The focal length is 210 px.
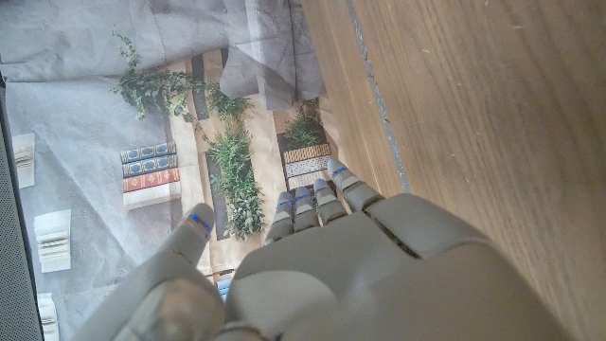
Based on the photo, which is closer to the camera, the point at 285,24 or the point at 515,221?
the point at 515,221

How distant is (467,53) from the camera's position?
139mm

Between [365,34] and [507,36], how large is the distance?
18.4 cm

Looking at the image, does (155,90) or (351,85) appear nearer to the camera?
(351,85)

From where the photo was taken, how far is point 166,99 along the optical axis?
0.529 meters

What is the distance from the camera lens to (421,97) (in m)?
0.195

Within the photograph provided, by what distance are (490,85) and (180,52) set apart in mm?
691

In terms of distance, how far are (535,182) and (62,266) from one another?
31.92 inches

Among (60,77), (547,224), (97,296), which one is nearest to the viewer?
(547,224)

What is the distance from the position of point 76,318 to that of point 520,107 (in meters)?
0.809

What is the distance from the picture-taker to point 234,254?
0.497 m

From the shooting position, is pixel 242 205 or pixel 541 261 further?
pixel 242 205

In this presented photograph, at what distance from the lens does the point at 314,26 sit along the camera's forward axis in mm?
490

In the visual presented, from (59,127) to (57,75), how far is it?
0.143 meters

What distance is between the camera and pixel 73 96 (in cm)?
55.0

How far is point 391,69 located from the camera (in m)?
0.231

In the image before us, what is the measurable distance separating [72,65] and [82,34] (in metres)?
0.084

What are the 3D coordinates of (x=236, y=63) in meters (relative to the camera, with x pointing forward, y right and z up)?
(0.570, -0.167, 0.275)

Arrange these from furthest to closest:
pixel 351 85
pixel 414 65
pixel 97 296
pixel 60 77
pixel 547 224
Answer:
pixel 60 77
pixel 97 296
pixel 351 85
pixel 414 65
pixel 547 224

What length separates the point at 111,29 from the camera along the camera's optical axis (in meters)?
0.583

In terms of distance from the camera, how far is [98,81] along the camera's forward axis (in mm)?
545

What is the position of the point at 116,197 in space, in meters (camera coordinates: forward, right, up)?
(0.521, -0.446, -0.050)

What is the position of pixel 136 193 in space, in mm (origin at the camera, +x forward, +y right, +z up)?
(520, -396, -41)
